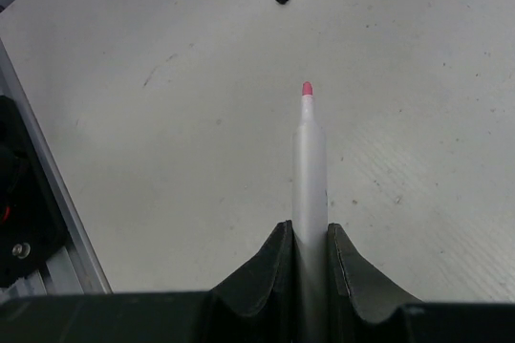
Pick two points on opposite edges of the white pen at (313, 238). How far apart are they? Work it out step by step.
True span ≈ 1.0 cm
Endpoints: (295, 238), (326, 238)
Span in the image = 326 − 295 = 31 px
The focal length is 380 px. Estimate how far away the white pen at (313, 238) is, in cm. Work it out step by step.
Distance = focal length × true span / span in the image = 380 × 1.0 / 31 = 12.3 cm
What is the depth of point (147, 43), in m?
0.37
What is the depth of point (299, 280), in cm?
12.2
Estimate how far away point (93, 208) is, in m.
0.32
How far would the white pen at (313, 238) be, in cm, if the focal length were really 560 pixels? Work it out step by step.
Distance = focal length × true span / span in the image = 560 × 1.0 / 31 = 18.1 cm
